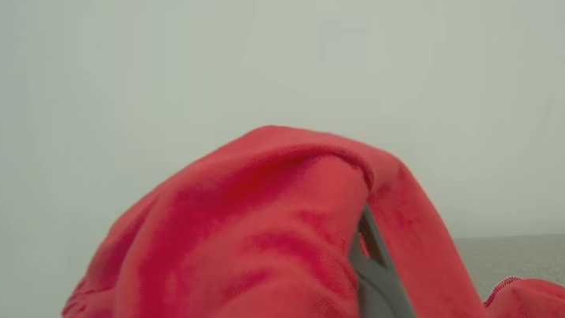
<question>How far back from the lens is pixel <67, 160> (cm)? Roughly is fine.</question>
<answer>It's 61 cm away.</answer>
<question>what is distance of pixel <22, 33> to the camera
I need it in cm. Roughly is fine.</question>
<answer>55 cm or so.</answer>
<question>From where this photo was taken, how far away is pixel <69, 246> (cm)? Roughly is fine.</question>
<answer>Close to 68 cm.</answer>
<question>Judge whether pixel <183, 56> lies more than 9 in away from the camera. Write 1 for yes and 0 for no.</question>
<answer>1</answer>
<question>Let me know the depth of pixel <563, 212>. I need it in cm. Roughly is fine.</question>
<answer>About 53 cm from the camera.</answer>
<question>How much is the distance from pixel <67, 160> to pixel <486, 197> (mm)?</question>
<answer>I'd say 626 mm.</answer>
